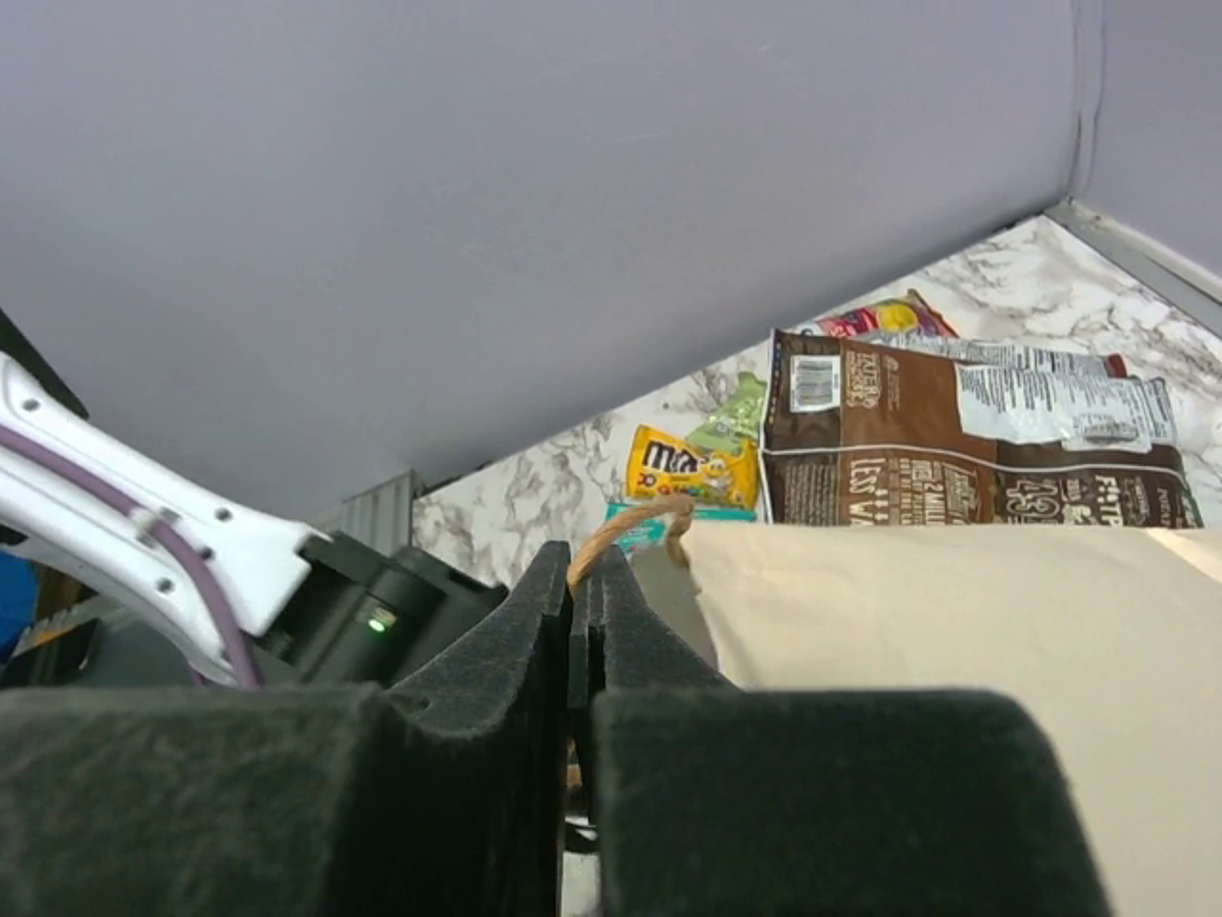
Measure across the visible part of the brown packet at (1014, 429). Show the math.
Real size ≈ 24.6 cm
Endpoints: (762, 428), (1173, 431)
Apparent size = √((1173 - 762)² + (431 - 428)²) = 411 px
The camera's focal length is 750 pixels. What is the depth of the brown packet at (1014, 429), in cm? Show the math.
Depth = focal length · real size / apparent size = 750 · 24.6 / 411 = 44.9 cm
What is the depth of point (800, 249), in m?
0.73
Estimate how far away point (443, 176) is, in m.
0.62
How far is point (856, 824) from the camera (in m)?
0.03
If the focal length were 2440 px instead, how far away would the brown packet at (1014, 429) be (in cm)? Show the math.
Depth = focal length · real size / apparent size = 2440 · 24.6 / 411 = 146.0 cm
